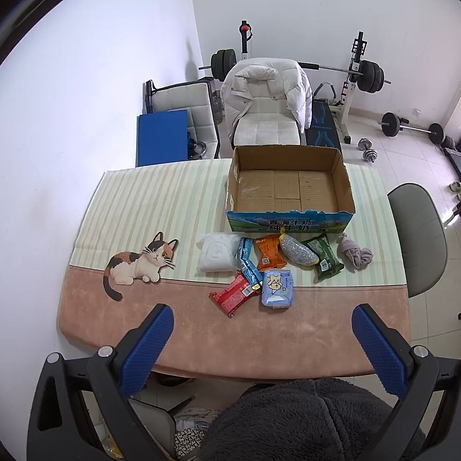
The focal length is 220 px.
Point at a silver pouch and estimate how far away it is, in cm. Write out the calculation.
Position in the image: (298, 249)
Opposite edges: (278, 237), (313, 265)
Apparent span = √((313 - 278)² + (265 - 237)²) = 45 px
Actual span ≈ 11.3 cm
Depth = focal length × actual span / apparent span = 220 × 11.3 / 45 = 55.2 cm
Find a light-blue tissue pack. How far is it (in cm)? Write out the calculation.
Position in the image: (277, 287)
Opposite edges: (275, 309), (279, 269)
Apparent span = √((279 - 275)² + (309 - 269)²) = 40 px
Actual span ≈ 9.8 cm
Depth = focal length × actual span / apparent span = 220 × 9.8 / 40 = 53.9 cm
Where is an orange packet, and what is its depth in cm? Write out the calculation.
Position in the image: (269, 252)
Opposite edges: (266, 236), (273, 268)
Apparent span = √((273 - 266)² + (268 - 236)²) = 33 px
Actual span ≈ 8.4 cm
Depth = focal length × actual span / apparent span = 220 × 8.4 / 33 = 56.0 cm
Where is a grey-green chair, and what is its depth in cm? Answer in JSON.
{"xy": [420, 233], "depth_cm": 57.5}
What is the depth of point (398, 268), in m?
0.543
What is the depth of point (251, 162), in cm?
65.4
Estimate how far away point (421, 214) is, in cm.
57.6
